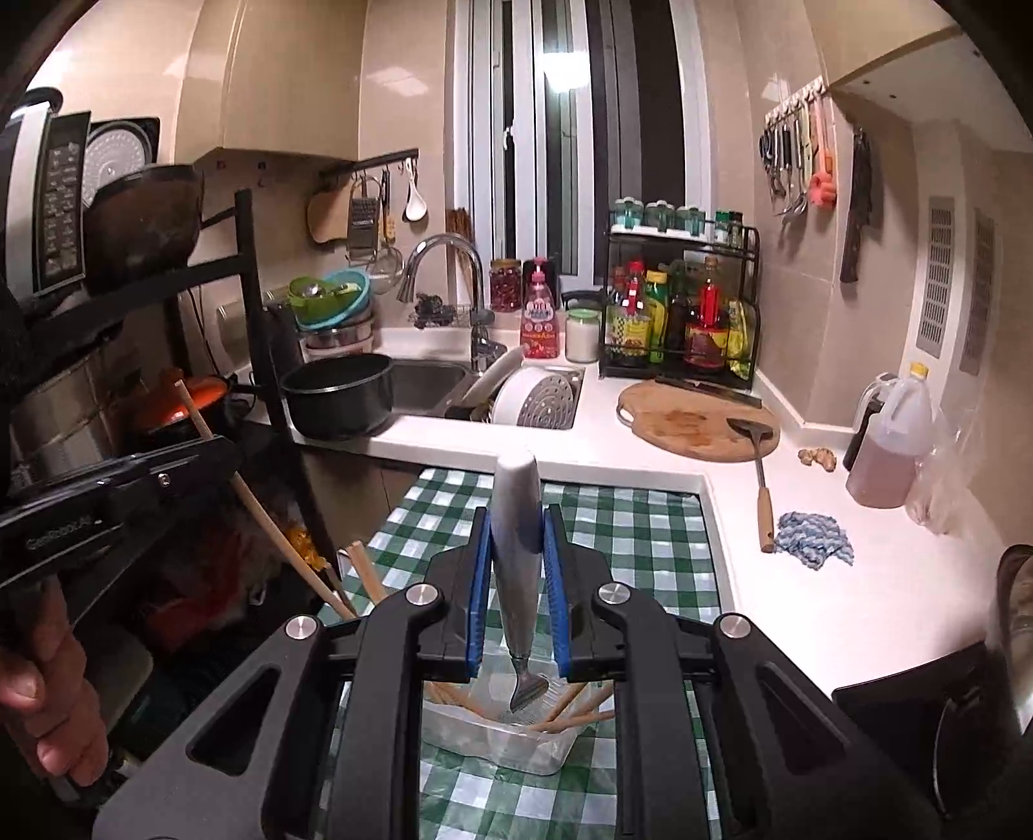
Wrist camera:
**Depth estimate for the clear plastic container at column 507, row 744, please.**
The depth is 22.8 centimeters.

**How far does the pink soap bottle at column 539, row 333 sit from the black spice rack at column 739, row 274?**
I get 57.7 centimeters.

